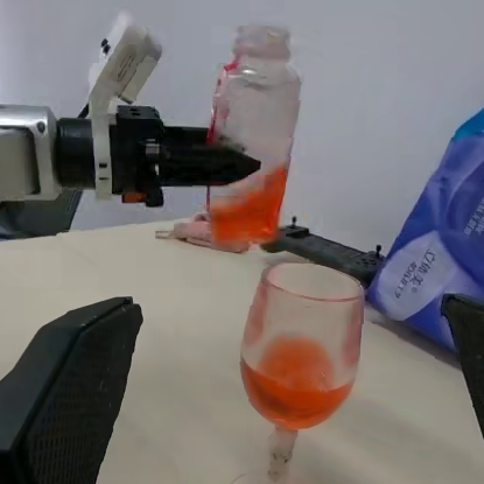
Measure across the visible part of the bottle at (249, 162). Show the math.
Real size ≈ 15.8 cm
Opposite edges: (240, 244), (265, 26)
Apparent size = √((265 − 240)² + (244 − 26)²) = 219 px
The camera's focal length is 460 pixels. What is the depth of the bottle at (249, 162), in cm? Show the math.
Distance from the camera = focal length × real size / apparent size = 460 × 15.8 / 219 = 33.2 cm
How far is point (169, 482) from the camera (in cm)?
32.0
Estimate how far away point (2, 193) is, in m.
0.294
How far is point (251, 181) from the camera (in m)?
0.339
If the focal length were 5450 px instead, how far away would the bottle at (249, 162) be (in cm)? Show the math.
Distance from the camera = focal length × real size / apparent size = 5450 × 15.8 / 219 = 393.2 cm
